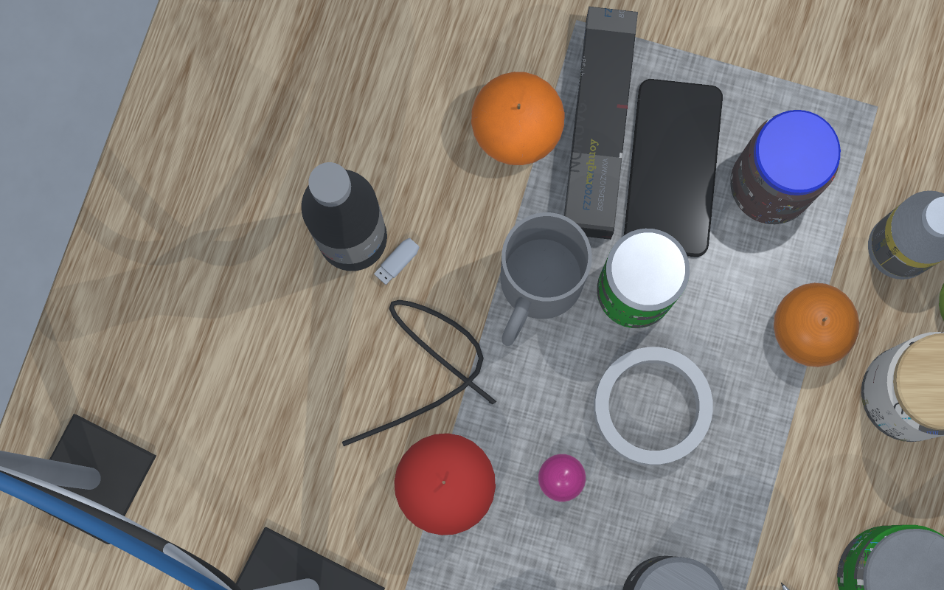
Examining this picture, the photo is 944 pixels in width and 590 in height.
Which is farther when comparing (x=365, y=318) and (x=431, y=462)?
(x=365, y=318)

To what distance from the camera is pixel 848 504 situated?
1.47 meters

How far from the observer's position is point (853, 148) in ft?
4.96

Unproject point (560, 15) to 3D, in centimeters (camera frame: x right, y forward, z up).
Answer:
(7.7, 153.2, 24.5)

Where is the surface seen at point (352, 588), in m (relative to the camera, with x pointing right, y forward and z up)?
(-0.099, 1.449, -0.244)

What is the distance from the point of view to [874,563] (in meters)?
1.36

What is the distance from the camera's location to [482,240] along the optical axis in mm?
1505

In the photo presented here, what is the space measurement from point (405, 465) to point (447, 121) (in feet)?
1.01

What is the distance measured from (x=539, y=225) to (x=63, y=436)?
43.8 centimetres

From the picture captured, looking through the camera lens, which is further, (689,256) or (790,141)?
(689,256)

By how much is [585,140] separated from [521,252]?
0.11 m

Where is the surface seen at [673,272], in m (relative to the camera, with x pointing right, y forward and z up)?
(0.159, 1.376, 0.018)

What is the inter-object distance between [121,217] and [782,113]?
568mm

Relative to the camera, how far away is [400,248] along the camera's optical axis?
149.4 cm

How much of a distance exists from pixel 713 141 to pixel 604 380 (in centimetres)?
23.1

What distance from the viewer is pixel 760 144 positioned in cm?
138.0

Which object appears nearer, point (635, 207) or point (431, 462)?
point (431, 462)

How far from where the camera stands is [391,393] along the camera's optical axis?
4.878ft

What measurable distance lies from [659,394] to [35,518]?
0.54 metres

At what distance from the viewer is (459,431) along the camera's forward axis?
4.859ft

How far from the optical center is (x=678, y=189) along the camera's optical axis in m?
1.50
